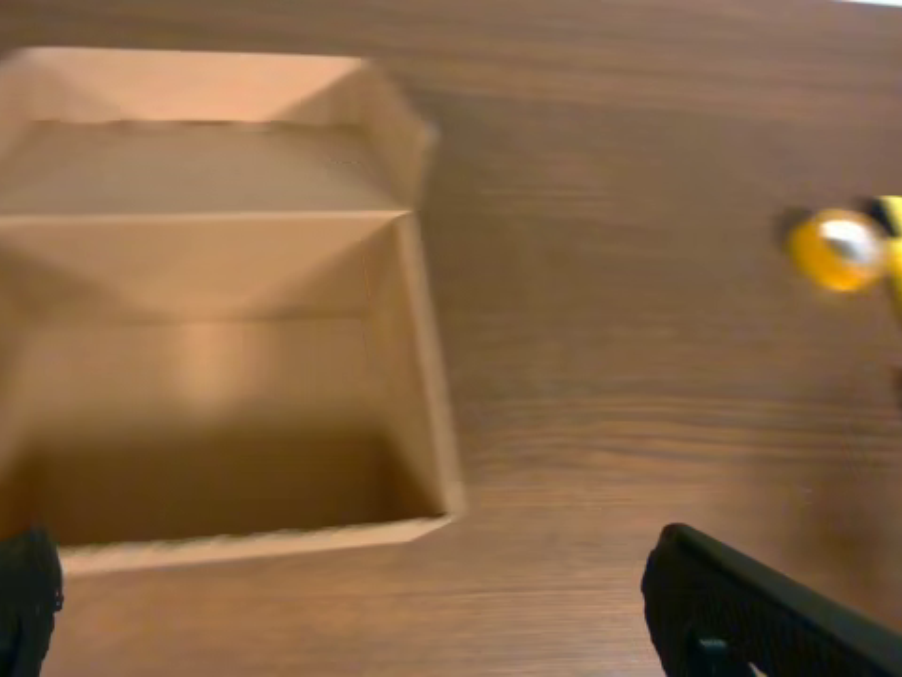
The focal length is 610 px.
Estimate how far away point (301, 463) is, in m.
0.324
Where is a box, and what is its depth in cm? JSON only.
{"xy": [179, 401], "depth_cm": 32.8}
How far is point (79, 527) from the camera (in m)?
0.297
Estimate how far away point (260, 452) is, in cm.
32.4
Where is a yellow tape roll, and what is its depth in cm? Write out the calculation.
Position in the image: (839, 243)
Edges: (806, 273), (876, 226)
Apparent size = sqrt((876 - 806)^2 + (273 - 226)^2) = 84 px
Physical size ≈ 6.2 cm
Distance = focal length * physical size / apparent size = 610 * 6.2 / 84 = 45.0 cm
